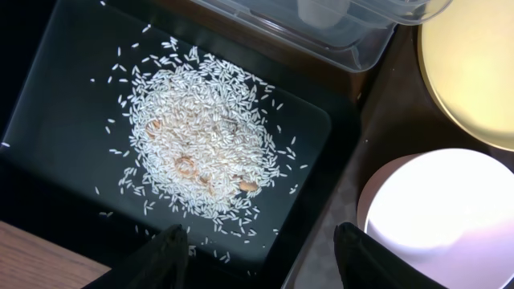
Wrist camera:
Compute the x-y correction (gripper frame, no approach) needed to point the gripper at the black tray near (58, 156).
17.1 cm left, then 3.4 cm down

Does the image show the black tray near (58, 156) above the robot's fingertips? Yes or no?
yes

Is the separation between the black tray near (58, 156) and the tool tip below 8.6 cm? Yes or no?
no

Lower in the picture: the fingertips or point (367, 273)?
point (367, 273)

